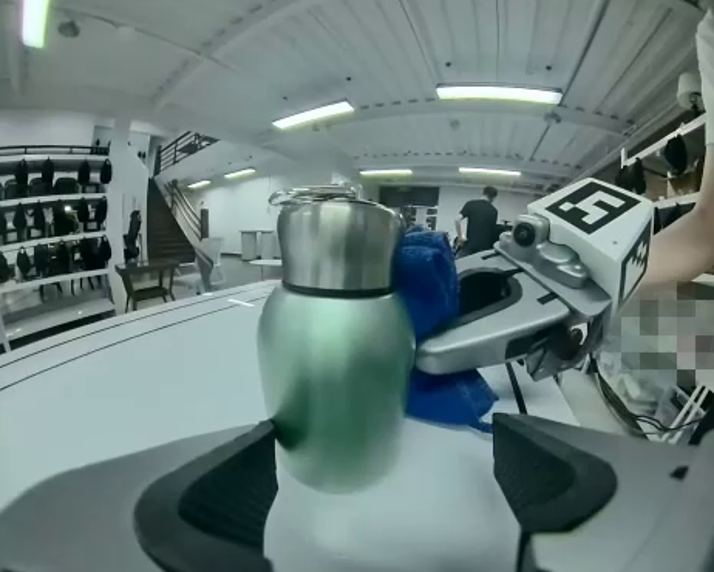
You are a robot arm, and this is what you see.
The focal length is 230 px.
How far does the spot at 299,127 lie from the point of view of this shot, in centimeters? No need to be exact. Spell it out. three hundred twenty-four centimetres
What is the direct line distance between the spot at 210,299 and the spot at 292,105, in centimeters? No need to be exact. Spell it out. three hundred fifty-one centimetres
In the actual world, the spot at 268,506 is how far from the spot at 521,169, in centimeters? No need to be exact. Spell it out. five hundred seven centimetres
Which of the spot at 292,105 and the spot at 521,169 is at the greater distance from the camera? the spot at 521,169
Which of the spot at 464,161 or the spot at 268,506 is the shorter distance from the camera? the spot at 268,506
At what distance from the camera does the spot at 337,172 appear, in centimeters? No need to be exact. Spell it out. four hundred fifty-four centimetres
